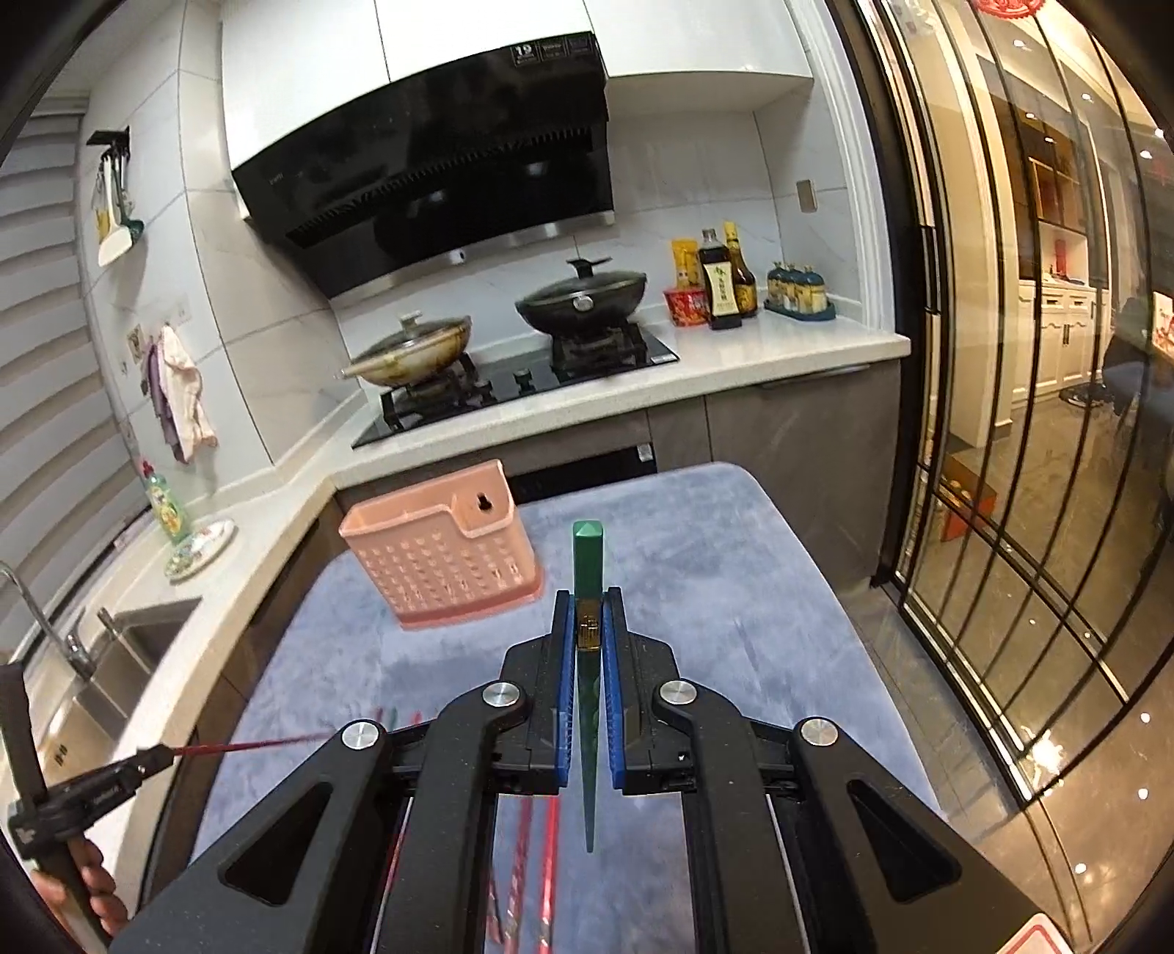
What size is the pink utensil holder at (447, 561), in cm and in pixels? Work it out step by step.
True span: about 16.2 cm
Opposite edges: (418, 483), (463, 621)
Span in pixels = sqrt((463 - 418)^2 + (621 - 483)^2) = 145 px
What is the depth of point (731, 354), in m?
0.891
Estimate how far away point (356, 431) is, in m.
1.068
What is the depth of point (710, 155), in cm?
107.1
